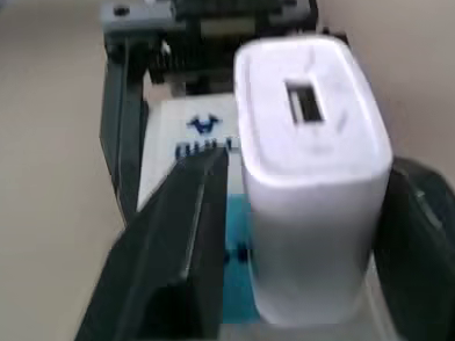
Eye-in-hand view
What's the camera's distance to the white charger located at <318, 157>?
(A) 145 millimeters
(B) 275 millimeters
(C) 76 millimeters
C
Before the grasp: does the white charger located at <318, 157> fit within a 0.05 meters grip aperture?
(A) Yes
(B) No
A
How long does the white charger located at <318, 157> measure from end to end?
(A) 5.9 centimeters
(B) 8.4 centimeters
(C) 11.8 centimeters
A
